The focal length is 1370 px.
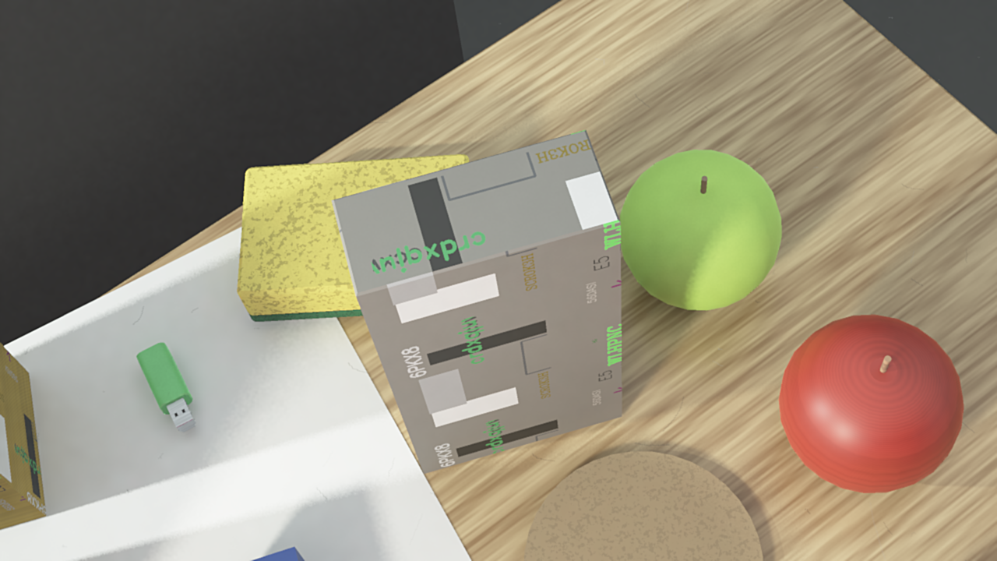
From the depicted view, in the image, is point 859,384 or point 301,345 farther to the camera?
point 301,345

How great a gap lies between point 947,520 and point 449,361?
220mm

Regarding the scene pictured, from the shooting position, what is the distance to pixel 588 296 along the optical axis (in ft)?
1.584

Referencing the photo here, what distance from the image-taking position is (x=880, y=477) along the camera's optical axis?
0.526 meters

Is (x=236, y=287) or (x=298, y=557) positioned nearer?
(x=298, y=557)

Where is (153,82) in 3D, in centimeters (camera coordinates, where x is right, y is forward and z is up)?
(-27.0, 107.1, 15.4)

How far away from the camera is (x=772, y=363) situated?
597 mm

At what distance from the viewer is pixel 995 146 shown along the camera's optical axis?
2.094 feet

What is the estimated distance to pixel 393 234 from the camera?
0.447 m

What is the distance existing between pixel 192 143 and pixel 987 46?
0.849 meters

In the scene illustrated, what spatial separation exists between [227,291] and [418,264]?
0.718 feet

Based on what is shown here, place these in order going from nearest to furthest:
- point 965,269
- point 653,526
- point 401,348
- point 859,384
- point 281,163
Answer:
1. point 401,348
2. point 859,384
3. point 653,526
4. point 965,269
5. point 281,163

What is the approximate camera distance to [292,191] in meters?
0.625

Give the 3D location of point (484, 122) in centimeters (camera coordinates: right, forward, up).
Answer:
(-0.7, 66.8, 7.7)

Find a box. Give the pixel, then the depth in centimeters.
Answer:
(492, 298), 46.5 centimeters

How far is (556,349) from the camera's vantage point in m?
0.514

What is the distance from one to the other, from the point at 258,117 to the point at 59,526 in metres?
0.644

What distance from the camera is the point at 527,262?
450 millimetres
